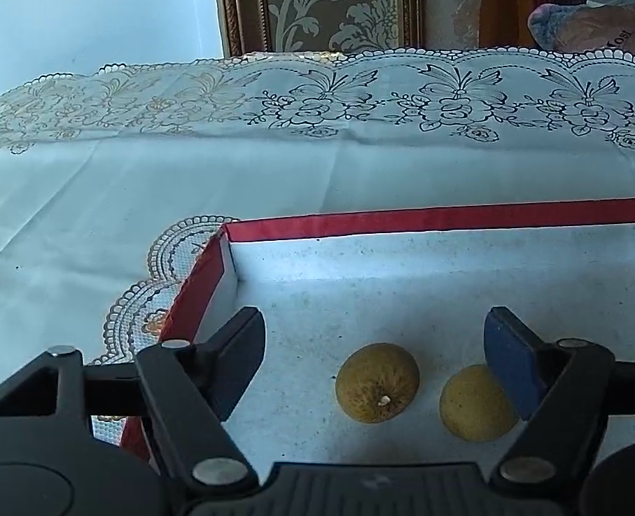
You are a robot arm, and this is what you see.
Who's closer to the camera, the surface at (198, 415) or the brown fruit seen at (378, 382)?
The surface at (198, 415).
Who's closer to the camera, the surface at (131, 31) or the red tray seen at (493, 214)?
The red tray seen at (493, 214).
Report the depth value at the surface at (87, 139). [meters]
0.421m.
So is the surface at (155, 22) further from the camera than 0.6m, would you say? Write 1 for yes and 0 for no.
1
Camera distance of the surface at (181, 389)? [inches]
3.4in.
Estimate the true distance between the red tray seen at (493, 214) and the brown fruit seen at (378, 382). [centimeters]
10.5cm.
